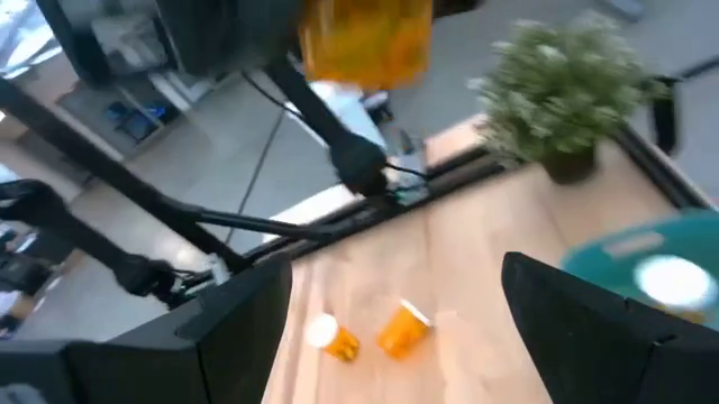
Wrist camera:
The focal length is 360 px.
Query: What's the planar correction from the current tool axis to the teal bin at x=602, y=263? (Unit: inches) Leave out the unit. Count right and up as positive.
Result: 9.2, -5.0
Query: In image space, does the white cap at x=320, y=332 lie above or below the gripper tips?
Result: below
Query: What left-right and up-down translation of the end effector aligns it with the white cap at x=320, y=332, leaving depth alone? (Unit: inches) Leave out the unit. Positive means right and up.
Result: -2.6, -11.1
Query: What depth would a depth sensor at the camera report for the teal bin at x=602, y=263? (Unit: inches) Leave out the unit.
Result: 14.2
